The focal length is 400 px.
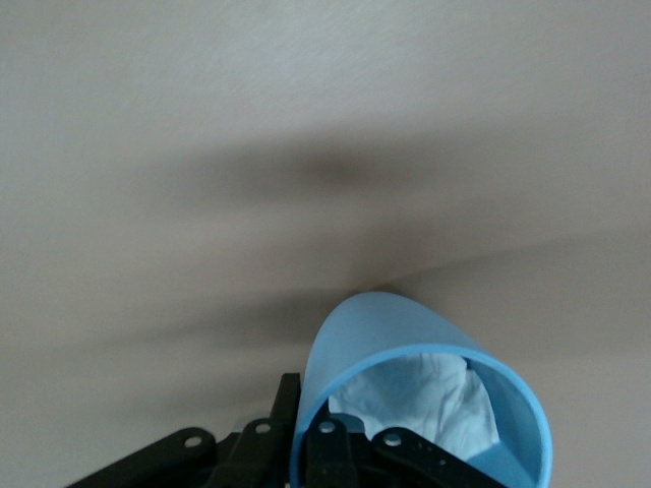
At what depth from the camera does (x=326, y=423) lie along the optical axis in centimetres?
12.0

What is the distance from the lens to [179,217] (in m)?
0.204

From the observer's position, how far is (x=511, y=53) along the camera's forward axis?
0.177 m

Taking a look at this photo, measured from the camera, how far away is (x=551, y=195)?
200mm

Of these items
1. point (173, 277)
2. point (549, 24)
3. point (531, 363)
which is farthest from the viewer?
point (531, 363)

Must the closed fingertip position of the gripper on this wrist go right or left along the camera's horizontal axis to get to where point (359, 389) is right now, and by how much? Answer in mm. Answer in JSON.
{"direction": "right", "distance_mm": 26}

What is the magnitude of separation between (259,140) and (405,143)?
0.231ft

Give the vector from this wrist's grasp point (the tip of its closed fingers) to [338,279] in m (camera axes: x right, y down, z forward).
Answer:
(0.016, -0.045, 0.052)

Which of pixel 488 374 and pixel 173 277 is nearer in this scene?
pixel 488 374

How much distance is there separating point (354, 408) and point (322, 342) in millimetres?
46

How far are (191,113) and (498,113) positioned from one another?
146 mm

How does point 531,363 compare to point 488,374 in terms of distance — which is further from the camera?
point 531,363

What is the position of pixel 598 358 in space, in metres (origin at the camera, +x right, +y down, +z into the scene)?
(0.163, 0.066, 0.235)

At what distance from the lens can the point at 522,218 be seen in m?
0.204

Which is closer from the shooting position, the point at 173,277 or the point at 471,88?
the point at 471,88

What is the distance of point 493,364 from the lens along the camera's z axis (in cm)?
13.0

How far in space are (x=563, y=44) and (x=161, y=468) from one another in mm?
222

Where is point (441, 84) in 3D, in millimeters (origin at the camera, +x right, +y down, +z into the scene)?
(52, -76, 181)

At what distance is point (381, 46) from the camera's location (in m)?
0.176

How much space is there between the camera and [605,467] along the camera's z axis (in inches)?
10.50

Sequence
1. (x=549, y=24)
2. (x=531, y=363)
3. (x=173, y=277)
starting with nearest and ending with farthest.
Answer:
(x=549, y=24) < (x=173, y=277) < (x=531, y=363)

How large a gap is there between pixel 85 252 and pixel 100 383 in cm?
8.8

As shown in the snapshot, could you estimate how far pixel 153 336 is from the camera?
0.230 meters

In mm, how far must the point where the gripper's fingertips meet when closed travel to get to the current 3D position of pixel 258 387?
88

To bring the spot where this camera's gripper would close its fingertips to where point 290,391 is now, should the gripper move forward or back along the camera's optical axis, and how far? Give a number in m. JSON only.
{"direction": "back", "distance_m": 0.020}

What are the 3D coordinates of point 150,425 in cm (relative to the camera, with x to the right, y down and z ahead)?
(-11.6, 11.5, 25.4)
